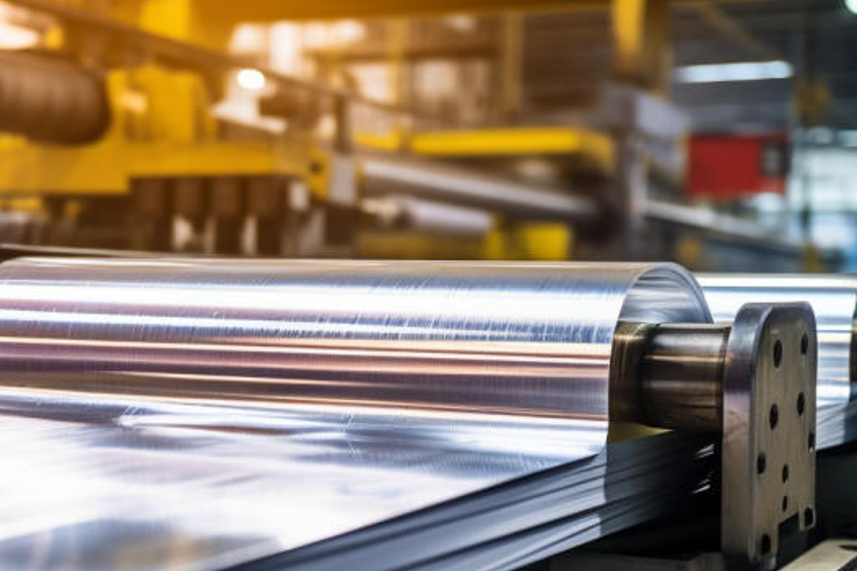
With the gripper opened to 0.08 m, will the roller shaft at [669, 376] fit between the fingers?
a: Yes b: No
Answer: b
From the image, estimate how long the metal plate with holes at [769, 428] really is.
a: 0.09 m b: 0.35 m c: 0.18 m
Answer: b
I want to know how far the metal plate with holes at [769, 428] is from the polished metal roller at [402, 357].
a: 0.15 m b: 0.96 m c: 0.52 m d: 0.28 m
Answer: c
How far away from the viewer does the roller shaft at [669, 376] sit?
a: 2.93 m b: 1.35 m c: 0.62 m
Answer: a
